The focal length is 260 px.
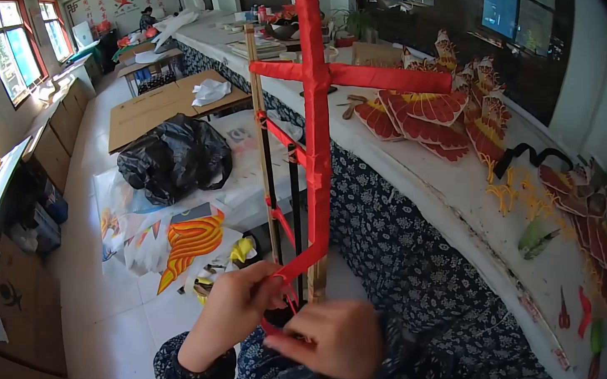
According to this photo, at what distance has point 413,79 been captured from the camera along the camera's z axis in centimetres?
19.6

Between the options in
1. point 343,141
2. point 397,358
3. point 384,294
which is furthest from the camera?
point 384,294

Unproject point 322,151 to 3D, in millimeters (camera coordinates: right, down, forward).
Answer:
(19, -37, 251)

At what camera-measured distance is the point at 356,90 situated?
3.219 feet

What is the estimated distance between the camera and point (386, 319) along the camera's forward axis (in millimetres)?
245

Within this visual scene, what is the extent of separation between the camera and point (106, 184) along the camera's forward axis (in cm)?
90.4

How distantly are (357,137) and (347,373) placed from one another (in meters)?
0.703

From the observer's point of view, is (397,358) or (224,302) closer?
(397,358)

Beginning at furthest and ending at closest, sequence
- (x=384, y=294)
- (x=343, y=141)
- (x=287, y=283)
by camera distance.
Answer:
(x=384, y=294), (x=343, y=141), (x=287, y=283)

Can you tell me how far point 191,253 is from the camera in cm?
85.4

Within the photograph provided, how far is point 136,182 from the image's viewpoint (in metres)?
0.810

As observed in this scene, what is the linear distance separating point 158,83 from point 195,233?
6.863 ft

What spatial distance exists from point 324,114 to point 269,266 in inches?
6.90

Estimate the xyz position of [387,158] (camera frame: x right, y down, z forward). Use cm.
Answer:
(24.7, -9.0, 72.8)

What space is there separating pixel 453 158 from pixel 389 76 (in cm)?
63.7

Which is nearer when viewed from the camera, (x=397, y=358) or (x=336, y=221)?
(x=397, y=358)

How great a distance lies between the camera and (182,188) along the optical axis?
2.779ft

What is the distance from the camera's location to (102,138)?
318.0 cm

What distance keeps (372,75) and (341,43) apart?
1.595 meters

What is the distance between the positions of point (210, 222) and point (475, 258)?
32.34 inches

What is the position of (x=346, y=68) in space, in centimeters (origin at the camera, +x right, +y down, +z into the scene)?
(4.1, -10.6, 20.9)

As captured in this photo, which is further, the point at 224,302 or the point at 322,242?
the point at 322,242

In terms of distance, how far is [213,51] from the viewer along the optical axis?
163.2 centimetres
